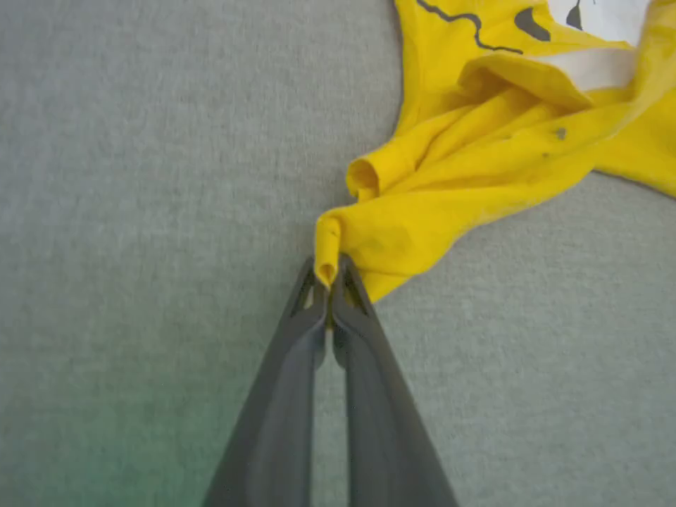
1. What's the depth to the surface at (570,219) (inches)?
6.7 in.
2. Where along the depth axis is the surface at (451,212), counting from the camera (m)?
0.117 m.
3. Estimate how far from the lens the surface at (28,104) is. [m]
0.107 m.
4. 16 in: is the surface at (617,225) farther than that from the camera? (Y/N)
N.
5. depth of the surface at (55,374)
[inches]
3.5 in.
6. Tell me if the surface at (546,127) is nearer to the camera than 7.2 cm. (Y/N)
N.
